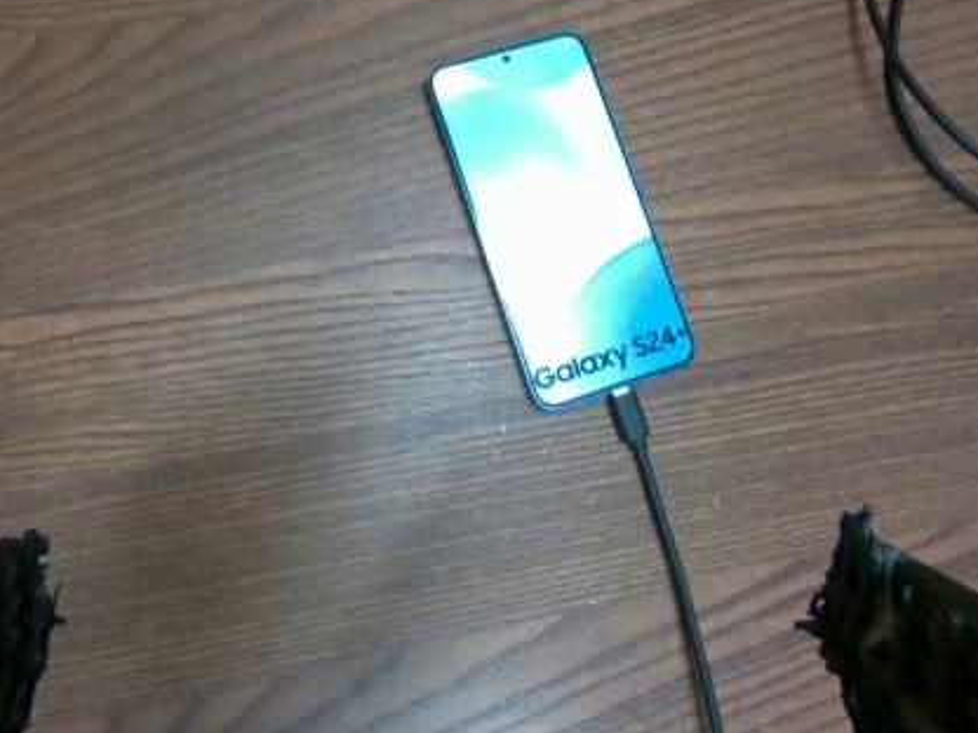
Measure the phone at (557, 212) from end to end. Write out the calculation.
Actual size ≈ 15.5 cm
Edge pixels: (501, 51), (618, 386)
Apparent size = sqrt((618 - 501)^2 + (386 - 51)^2) = 355 px
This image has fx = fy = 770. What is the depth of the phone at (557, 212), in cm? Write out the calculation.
Distance from the camera = focal length * actual size / apparent size = 770 * 15.5 / 355 = 33.6 cm
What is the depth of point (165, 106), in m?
0.330
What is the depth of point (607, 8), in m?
0.356
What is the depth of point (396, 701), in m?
0.305
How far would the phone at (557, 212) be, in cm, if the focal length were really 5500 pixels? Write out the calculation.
Distance from the camera = focal length * actual size / apparent size = 5500 * 15.5 / 355 = 240.1 cm
